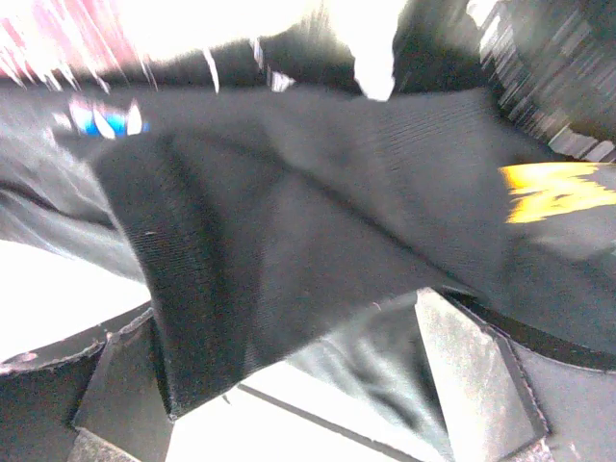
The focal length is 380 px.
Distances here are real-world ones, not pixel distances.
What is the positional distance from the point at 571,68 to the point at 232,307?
121mm

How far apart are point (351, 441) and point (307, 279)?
0.350 meters

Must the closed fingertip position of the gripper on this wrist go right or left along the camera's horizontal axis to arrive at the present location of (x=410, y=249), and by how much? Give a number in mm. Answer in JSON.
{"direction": "right", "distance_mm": 35}

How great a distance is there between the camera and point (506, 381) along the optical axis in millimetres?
81

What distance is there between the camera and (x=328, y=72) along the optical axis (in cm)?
12.2

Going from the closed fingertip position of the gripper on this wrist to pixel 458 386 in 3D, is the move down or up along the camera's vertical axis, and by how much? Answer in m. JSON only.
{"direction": "down", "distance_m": 0.024}

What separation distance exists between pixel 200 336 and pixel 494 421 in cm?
9.0

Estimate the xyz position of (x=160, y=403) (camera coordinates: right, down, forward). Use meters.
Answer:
(-0.044, 0.049, 0.109)

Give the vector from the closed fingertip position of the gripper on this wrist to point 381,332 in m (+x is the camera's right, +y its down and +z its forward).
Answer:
(0.033, 0.024, 0.020)

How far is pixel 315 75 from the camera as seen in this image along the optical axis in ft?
0.410

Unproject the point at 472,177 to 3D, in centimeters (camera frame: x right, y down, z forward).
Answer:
(4.8, -1.7, 11.2)

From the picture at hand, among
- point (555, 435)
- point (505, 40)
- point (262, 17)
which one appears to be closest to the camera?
point (555, 435)

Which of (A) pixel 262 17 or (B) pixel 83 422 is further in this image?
(A) pixel 262 17

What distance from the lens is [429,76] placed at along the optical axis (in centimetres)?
10.7

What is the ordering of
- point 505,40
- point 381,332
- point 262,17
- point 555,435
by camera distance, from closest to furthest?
point 555,435
point 505,40
point 262,17
point 381,332

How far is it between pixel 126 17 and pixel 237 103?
0.061m

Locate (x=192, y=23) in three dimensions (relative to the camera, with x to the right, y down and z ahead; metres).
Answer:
(-0.043, -0.077, 0.135)

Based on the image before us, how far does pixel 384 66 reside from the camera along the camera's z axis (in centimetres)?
11.2

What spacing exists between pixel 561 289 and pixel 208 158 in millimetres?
130

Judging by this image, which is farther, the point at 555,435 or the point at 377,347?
the point at 377,347

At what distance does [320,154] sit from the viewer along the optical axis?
131mm

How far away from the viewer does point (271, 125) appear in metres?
0.133

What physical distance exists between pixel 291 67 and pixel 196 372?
10.8cm

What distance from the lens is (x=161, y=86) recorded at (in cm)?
16.6

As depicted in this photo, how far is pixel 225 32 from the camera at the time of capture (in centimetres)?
13.1

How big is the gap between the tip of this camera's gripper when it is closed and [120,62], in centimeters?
13.1

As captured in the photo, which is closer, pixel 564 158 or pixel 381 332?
pixel 564 158
